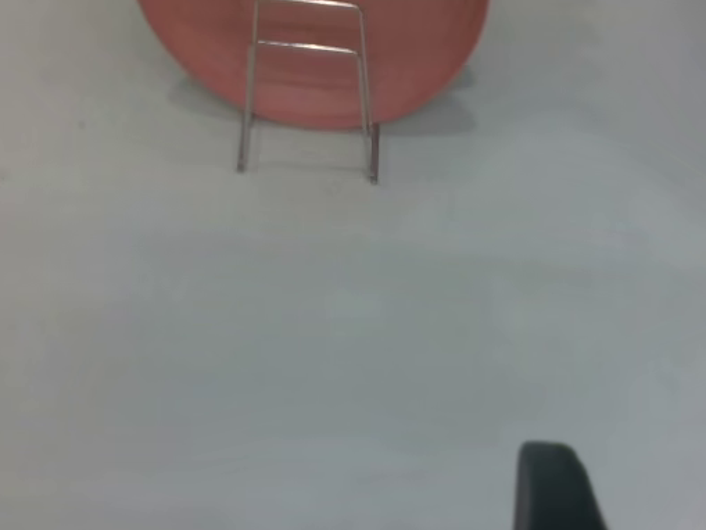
Q: Along the viewing direction, how far away is the plate rack @ column 307, row 49 (cm)? Digits only.
A: 53.5
Q: Let me know whether pixel column 167, row 446 is farther from the camera than 32 cm.
A: yes
Q: In this picture, how far from the camera is pixel column 13, row 422 (cm)? Digits only.
A: 44.0
Q: How far is pixel column 425, row 268 from me, looking through this camera (cm)? Digits only.
A: 50.1
Q: Guess how far pixel column 505, row 386 is from the lens. (in cm) Digits only.
A: 46.1
